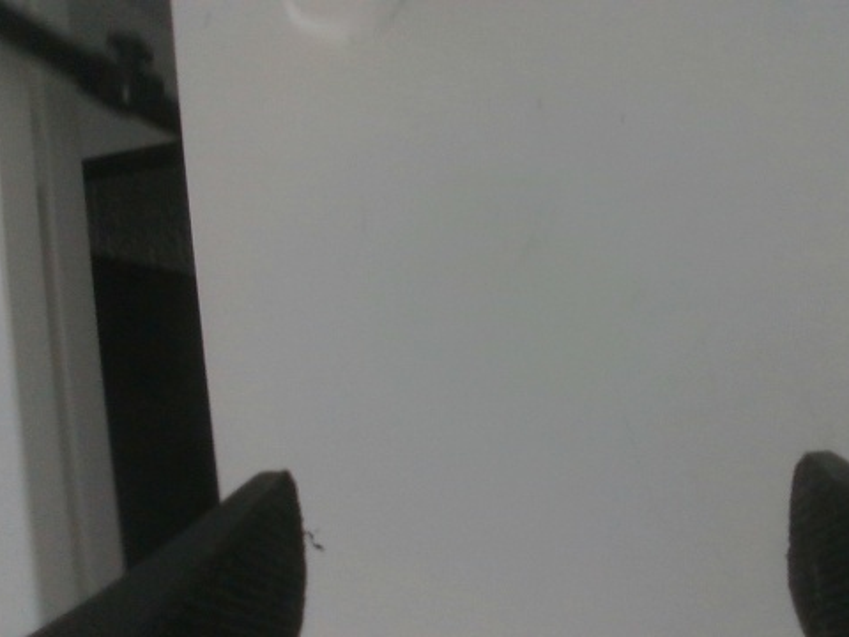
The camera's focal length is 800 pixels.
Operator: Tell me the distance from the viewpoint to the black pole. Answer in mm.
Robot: About 441 millimetres.
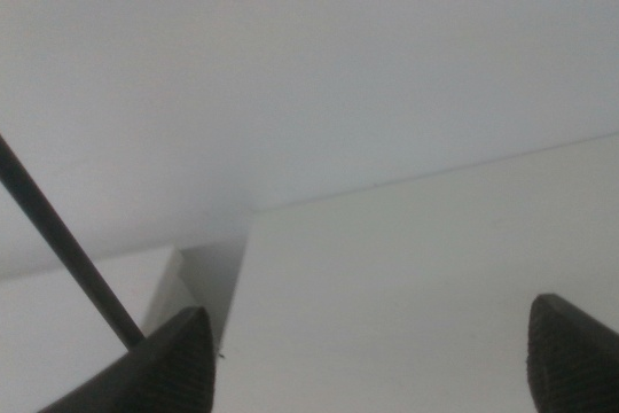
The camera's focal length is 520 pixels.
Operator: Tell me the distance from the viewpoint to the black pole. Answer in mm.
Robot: About 389 millimetres.
